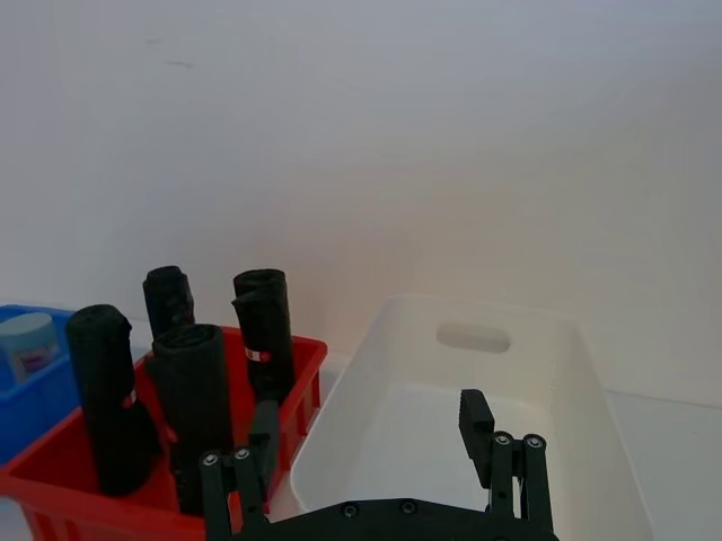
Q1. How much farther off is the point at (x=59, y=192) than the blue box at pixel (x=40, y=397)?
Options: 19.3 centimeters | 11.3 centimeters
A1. 19.3 centimeters

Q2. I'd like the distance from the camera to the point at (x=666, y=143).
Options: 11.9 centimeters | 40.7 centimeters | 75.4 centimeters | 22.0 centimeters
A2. 40.7 centimeters

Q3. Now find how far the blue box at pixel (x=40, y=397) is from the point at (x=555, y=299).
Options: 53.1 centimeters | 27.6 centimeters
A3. 53.1 centimeters

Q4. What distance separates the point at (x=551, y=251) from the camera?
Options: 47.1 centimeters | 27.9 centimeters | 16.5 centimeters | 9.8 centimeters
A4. 47.1 centimeters

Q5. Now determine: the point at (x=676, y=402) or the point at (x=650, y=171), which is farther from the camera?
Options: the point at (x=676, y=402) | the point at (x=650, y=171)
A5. the point at (x=676, y=402)

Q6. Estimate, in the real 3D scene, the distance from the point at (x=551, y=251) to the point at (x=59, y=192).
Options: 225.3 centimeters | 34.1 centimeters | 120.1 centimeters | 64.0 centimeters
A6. 64.0 centimeters

